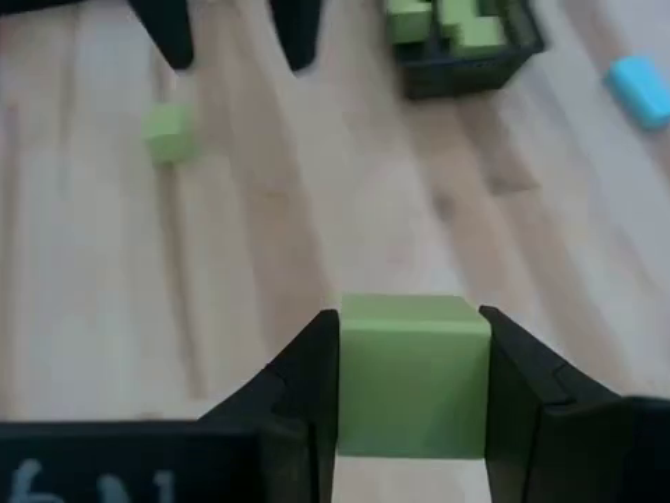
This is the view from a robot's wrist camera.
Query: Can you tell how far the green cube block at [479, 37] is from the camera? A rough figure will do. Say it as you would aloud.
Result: Three hundred forty-seven millimetres
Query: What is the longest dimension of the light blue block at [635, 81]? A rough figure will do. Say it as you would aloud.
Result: Sixty-four millimetres
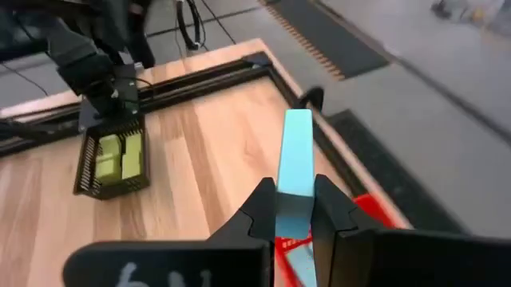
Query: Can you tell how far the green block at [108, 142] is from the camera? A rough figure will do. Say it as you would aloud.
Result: Four hundred ninety millimetres
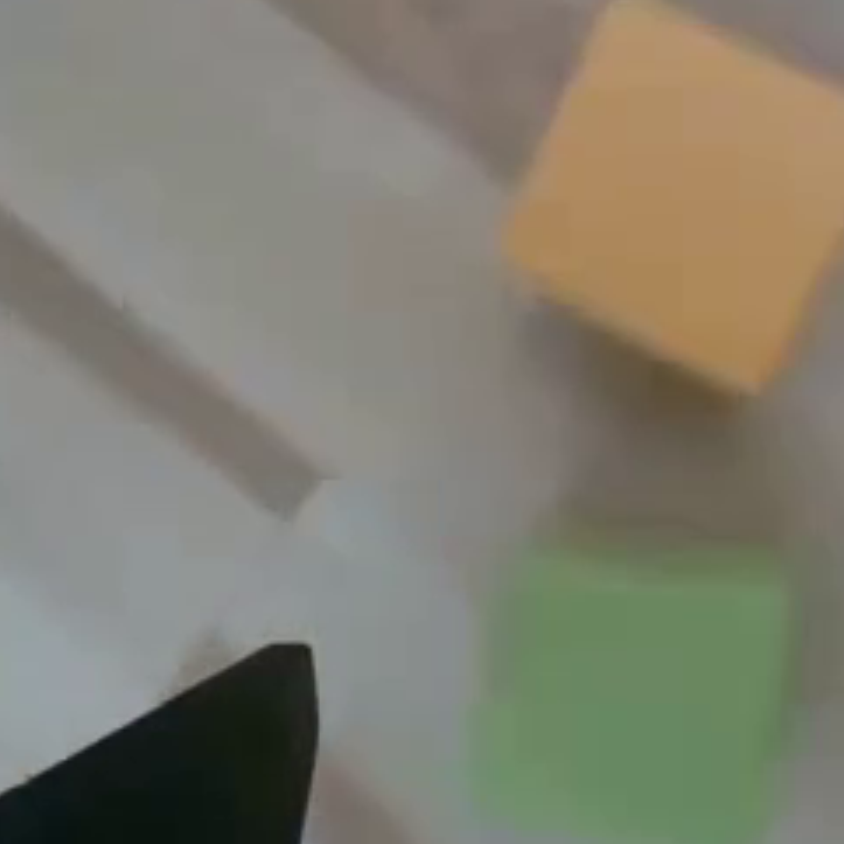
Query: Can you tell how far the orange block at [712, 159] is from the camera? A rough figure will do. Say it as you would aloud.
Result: One hundred one millimetres
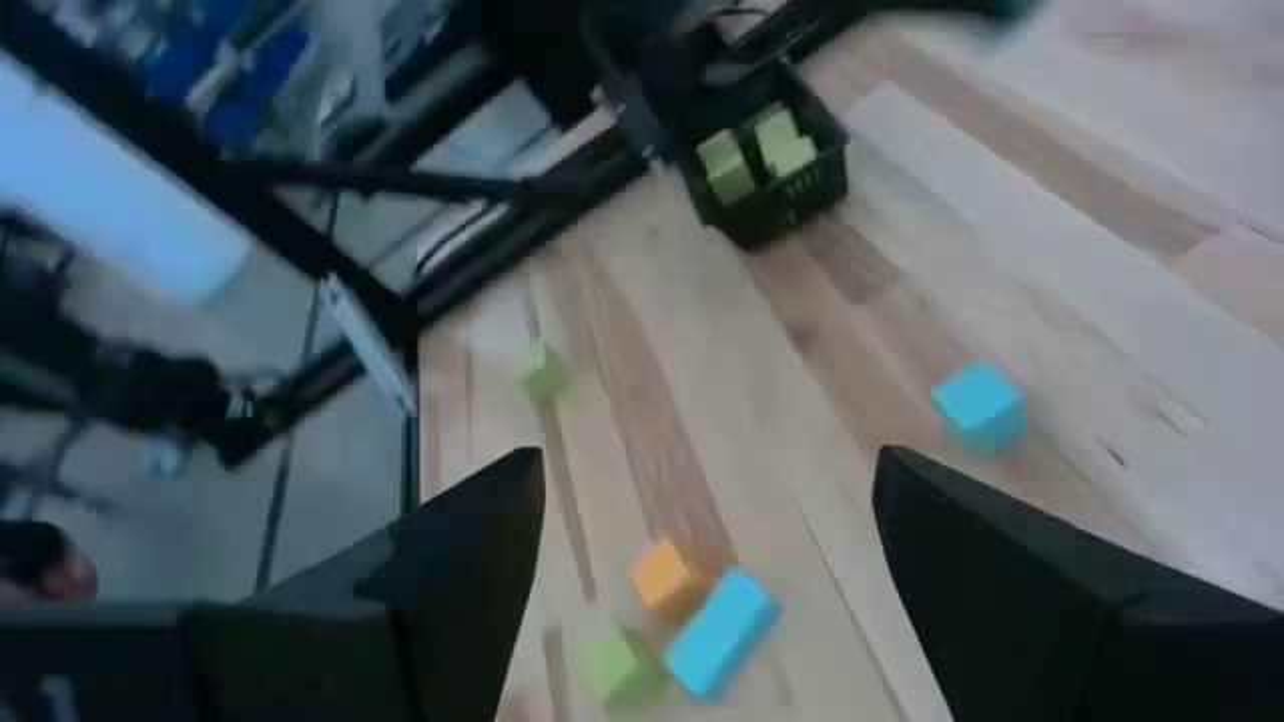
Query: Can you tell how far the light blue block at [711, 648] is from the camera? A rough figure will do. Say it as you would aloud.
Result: Three hundred twenty-one millimetres
